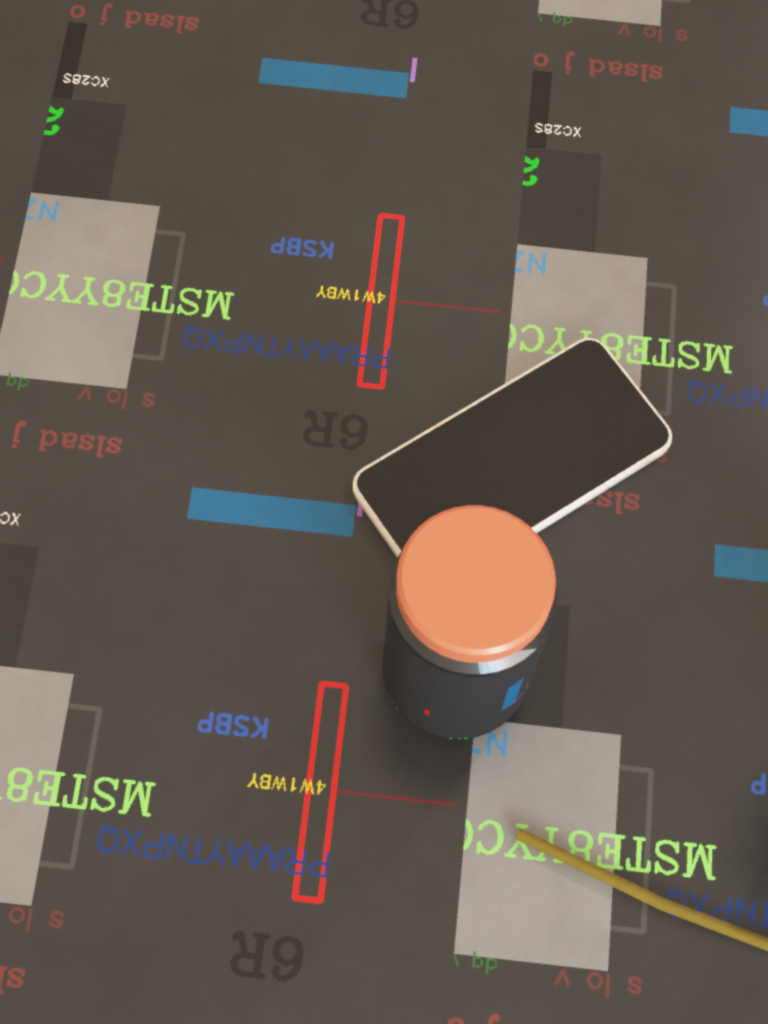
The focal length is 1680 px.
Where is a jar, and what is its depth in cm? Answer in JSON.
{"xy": [467, 620], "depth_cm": 70.8}
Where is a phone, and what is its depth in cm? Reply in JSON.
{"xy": [521, 448], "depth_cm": 88.0}
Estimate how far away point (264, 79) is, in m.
0.972
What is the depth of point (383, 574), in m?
0.860
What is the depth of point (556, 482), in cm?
87.3
